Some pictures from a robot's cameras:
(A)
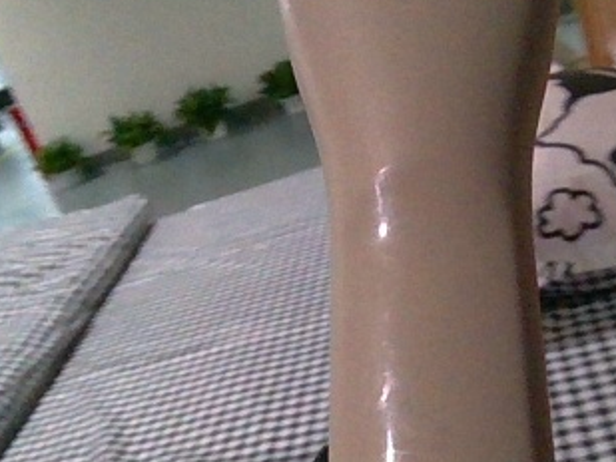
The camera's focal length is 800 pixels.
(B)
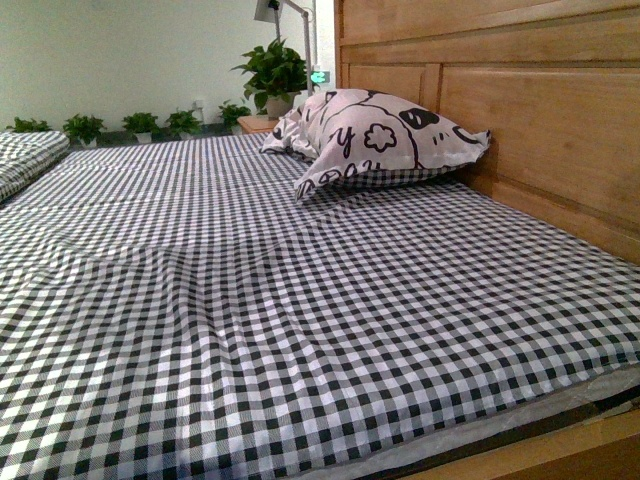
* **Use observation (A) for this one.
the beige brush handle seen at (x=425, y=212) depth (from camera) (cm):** 8.5
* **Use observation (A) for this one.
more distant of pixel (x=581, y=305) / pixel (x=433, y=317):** pixel (x=581, y=305)
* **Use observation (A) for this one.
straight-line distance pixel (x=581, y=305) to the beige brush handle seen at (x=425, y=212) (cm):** 80.5
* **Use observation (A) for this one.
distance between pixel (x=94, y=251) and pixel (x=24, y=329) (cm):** 23.7
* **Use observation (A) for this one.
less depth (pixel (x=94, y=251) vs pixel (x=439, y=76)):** pixel (x=439, y=76)
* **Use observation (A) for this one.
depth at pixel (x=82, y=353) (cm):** 115.9
